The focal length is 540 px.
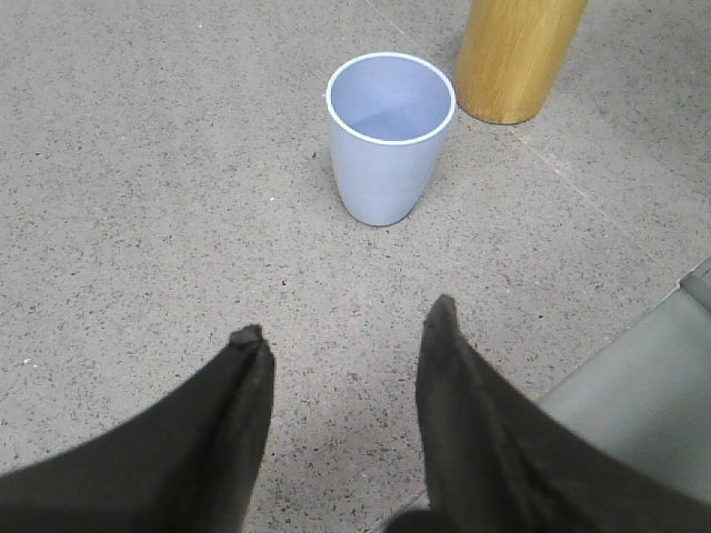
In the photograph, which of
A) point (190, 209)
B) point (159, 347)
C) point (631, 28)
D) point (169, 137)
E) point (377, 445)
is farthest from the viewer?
point (631, 28)

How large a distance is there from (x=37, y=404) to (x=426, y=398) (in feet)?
0.986

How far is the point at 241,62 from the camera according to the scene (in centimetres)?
49.9

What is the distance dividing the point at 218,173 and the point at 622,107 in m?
0.354

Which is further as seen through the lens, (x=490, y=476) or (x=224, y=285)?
(x=224, y=285)

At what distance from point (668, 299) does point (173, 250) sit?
350 millimetres

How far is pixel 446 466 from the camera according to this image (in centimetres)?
10.3

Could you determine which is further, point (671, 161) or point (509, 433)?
point (671, 161)

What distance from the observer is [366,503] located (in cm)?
30.7

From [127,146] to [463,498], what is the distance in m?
0.421

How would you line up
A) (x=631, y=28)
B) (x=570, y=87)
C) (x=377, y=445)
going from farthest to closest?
(x=631, y=28), (x=570, y=87), (x=377, y=445)

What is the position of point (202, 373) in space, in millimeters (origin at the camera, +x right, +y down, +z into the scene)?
(-27, 23, 95)

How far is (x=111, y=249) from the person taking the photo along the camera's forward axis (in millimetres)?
389

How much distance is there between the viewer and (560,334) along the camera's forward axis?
1.202ft

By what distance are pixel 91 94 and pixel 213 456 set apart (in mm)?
468

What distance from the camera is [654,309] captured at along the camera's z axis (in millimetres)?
380

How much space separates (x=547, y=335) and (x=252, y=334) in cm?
29.8

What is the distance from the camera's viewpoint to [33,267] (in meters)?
0.380

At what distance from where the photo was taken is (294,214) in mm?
411

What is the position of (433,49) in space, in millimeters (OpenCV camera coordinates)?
(73, -183, 519)

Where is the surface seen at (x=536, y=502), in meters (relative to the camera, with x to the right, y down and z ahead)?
(0.023, 0.033, 0.069)

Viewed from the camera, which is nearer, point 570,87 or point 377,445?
point 377,445

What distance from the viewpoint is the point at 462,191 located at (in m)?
0.428
